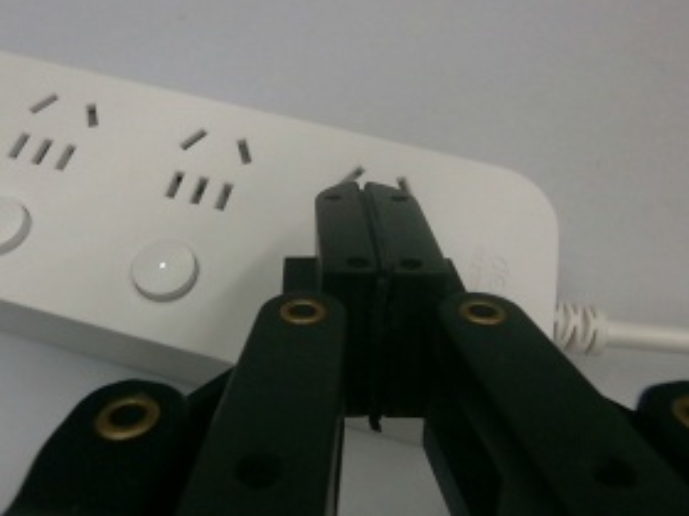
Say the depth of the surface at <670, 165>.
From the viewpoint of this photo, the surface at <670, 165> is 7.4 inches away.
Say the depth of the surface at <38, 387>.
From the viewpoint of this photo, the surface at <38, 387> is 5.4 inches away.
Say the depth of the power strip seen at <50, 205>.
From the viewpoint of this photo, the power strip seen at <50, 205> is 4.9 inches away.
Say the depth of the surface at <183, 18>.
From the viewpoint of this photo, the surface at <183, 18> is 7.9 inches away.
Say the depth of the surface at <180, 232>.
From the viewpoint of this photo, the surface at <180, 232> is 4.9 inches away.
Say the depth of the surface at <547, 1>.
From the viewpoint of this photo, the surface at <547, 1> is 8.7 inches away.
